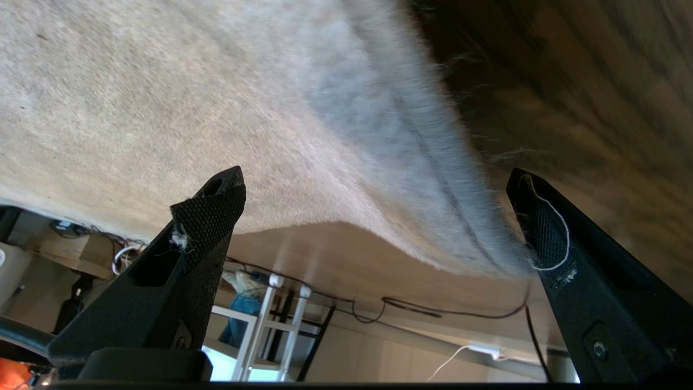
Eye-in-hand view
> What's the depth of the point at 580,115 in this frame? Tell me briefly.
The camera is 17.0 centimetres from the point at 580,115.
> How far does the point at 139,68 lie from the point of view of this shot? Tell me briefly.
About 21.6 centimetres.
> Please estimate how far the point at 645,109 lies from the point at 139,68. Tell me briefly.
Straight line: 27.5 centimetres.
> Judging by depth only, is the point at 645,109 nearer to the viewer than the point at 91,52?
Yep
> what depth is the point at 41,27 at
Tell me briefly.
Close to 20.0 centimetres.
> Give me the range from the camera to the point at 571,181. Tell me briefly.
It's 21.5 centimetres away.
> Distance of the point at 52,136 from the lens? Tell me briefly.
Its depth is about 38.5 centimetres.
